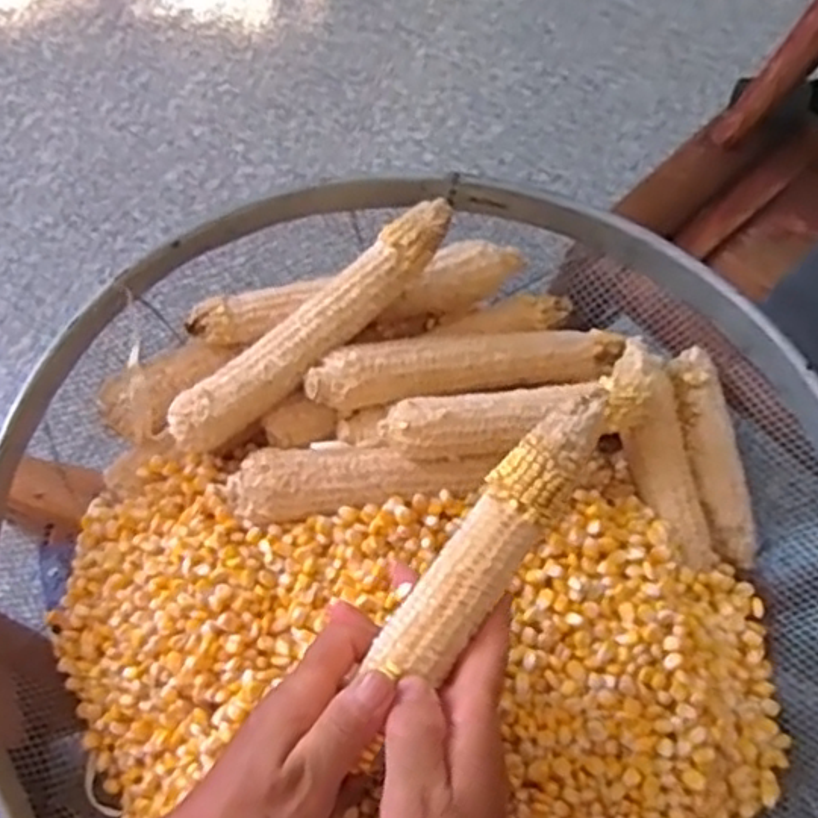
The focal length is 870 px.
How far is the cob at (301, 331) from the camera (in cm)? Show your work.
Opposite edges: (174, 446), (452, 218)
Real size: about 21.4 cm
Size in pixels = sqrt((452 - 174)^2 + (446 - 218)^2) = 360 px
Distance from the camera = focal length * real size / size in pixels = 870 * 21.4 / 360 = 51.7 cm
